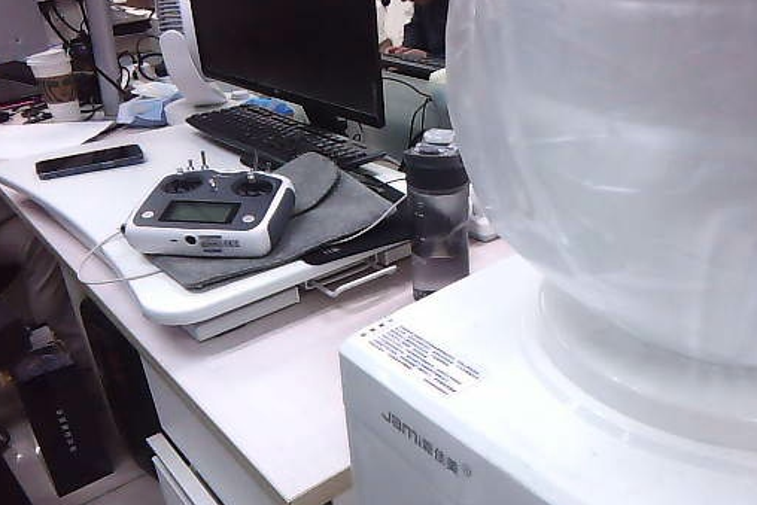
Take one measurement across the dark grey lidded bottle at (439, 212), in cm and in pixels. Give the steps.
True size ≈ 6.3 cm
Edge pixels: (414, 214), (469, 211)
Apparent size = sqrt((469 - 414)^2 + (214 - 211)^2) = 55 px
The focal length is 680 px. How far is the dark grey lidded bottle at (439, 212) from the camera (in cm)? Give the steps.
Depth = focal length * true size / apparent size = 680 * 6.3 / 55 = 77.9 cm
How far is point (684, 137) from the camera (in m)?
0.21
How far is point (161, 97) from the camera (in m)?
1.55
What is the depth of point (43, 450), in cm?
157.3
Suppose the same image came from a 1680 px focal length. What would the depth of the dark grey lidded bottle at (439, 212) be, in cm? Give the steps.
Depth = focal length * true size / apparent size = 1680 * 6.3 / 55 = 192.4 cm
